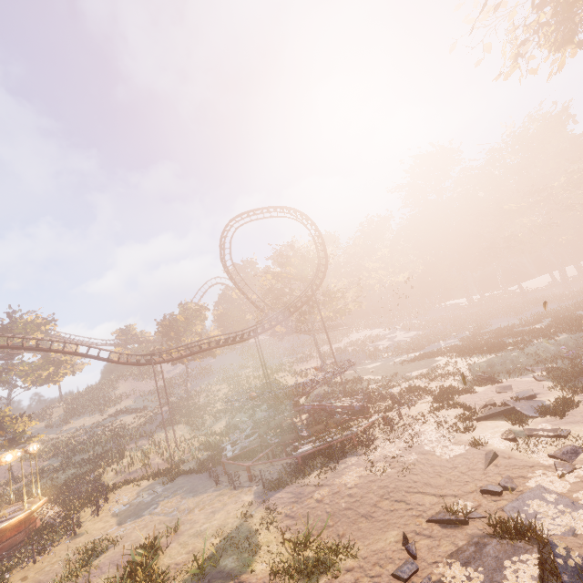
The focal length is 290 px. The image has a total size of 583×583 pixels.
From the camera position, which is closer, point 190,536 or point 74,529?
point 190,536

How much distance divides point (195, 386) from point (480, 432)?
4984 cm

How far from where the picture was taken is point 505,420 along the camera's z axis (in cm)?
1414

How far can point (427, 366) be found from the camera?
99.5ft

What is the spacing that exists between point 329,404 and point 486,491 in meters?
12.8

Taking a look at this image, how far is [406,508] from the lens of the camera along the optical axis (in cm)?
998

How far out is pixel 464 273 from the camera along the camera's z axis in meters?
72.8

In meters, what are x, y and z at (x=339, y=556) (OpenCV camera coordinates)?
(1.44, 7.99, 8.80)

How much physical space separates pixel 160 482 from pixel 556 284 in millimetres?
89501

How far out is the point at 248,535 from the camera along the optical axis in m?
10.6

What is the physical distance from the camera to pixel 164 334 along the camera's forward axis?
4928cm

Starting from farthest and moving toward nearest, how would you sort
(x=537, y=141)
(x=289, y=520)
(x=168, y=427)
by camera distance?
1. (x=537, y=141)
2. (x=168, y=427)
3. (x=289, y=520)

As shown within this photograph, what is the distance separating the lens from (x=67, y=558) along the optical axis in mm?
12414

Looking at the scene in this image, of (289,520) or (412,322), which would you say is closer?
(289,520)

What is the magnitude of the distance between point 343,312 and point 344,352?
1362 cm

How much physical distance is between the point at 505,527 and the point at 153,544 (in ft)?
40.2

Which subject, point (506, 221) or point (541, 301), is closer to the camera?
point (541, 301)

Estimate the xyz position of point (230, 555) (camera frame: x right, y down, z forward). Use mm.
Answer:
(-2064, 8983, 9930)

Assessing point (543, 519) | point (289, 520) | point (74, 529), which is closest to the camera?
point (543, 519)

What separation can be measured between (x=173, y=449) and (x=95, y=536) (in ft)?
37.2

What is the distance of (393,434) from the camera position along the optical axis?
15969 millimetres

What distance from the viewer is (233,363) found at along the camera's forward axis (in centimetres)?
6456

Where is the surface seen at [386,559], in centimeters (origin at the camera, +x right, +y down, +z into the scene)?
(265, 748, 812)
